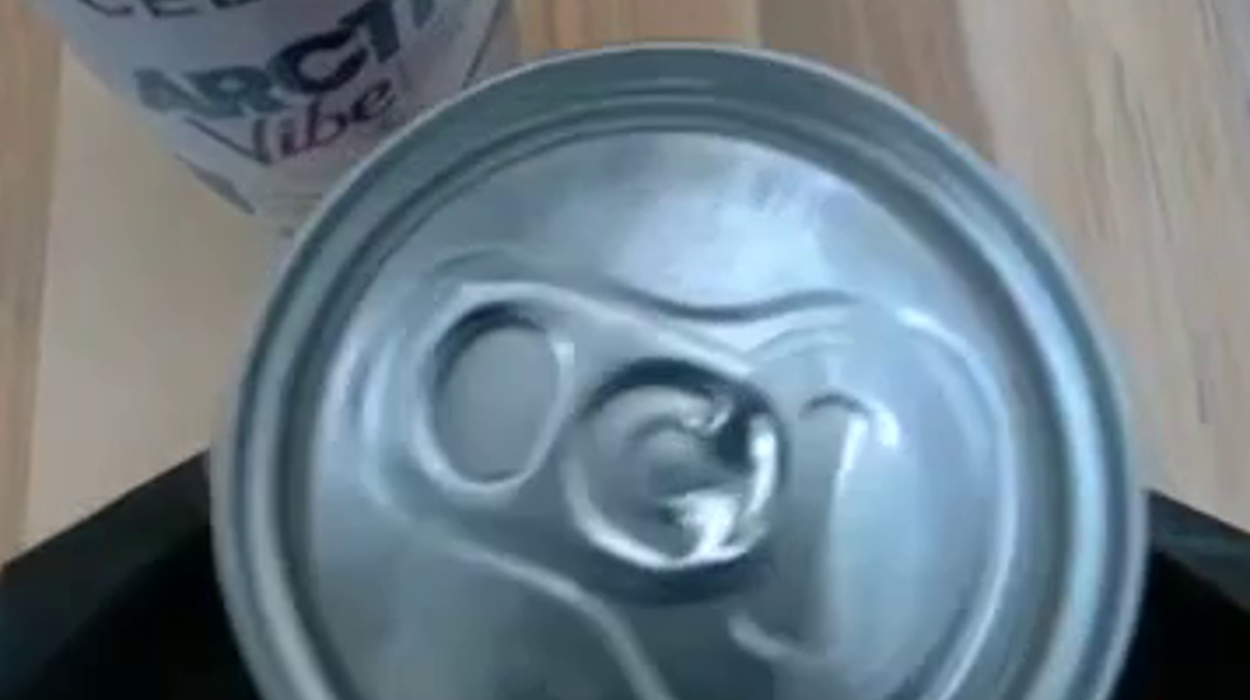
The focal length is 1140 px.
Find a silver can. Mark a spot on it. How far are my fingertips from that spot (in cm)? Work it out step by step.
Where the fingertips would meet: at (623, 488), depth ≈ 10.9 cm
Silver can: at (681, 509), depth ≈ 6.7 cm
Ahead = object depth − fingertip depth = 6.7 − 10.9 = -4.2 cm
Right of the fingertips ≈ -0.1 cm
Down from the fingertips ≈ -0.6 cm
Total distance = √(ahead² + right² + down²) = √((-4.2)² + (-0.1)² + (-0.6)²) = 4.2 cm
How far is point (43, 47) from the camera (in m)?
0.22
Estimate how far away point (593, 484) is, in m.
0.07
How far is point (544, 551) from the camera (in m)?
0.07
